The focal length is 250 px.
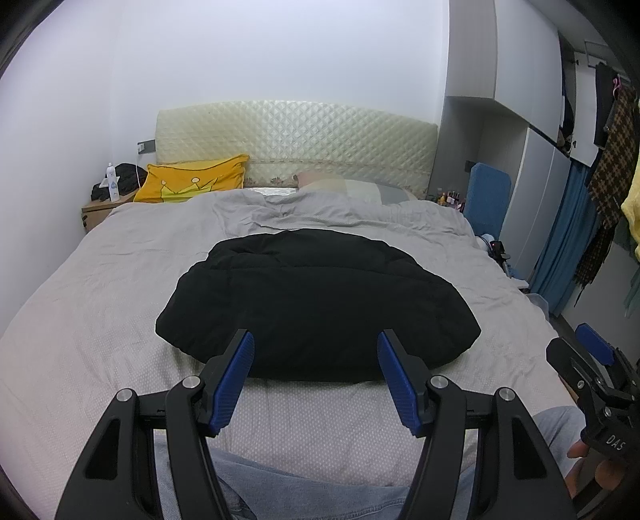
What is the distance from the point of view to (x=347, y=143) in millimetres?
1293

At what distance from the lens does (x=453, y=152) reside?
4.476 ft

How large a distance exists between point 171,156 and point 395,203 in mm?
1322

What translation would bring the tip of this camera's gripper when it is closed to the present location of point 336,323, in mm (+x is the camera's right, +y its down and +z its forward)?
(31, 44, 223)

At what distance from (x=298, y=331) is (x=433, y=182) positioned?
1.572 metres

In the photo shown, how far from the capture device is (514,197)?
1.110m

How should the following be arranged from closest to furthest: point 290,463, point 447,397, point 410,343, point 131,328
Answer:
point 447,397 → point 290,463 → point 410,343 → point 131,328

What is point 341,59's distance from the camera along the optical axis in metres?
1.065

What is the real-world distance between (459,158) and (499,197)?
1.533 feet

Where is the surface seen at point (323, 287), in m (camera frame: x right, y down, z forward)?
(0.013, 0.029, 0.380)

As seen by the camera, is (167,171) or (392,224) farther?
(167,171)

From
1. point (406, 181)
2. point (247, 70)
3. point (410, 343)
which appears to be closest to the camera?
point (410, 343)

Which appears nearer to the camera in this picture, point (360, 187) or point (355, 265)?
point (355, 265)

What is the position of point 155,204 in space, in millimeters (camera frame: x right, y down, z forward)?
(-741, -300, 940)

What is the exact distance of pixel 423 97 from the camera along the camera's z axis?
1208 millimetres

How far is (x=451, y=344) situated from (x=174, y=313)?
46.9cm

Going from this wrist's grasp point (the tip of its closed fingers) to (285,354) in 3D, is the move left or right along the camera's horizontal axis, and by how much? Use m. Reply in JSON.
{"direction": "left", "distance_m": 0.042}

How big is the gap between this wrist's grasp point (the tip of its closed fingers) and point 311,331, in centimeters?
21.9

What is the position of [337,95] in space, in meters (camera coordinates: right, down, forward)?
(0.131, -1.035, 1.190)

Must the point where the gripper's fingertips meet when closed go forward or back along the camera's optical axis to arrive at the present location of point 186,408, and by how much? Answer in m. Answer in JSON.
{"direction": "back", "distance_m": 0.065}

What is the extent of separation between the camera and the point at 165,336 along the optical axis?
0.312 m

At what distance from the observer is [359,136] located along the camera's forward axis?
1.272m

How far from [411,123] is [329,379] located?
1.491 metres

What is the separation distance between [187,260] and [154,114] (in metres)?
1.266

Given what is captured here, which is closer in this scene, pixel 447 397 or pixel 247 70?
pixel 447 397

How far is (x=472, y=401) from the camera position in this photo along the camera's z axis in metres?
0.065

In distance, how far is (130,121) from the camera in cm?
107.8
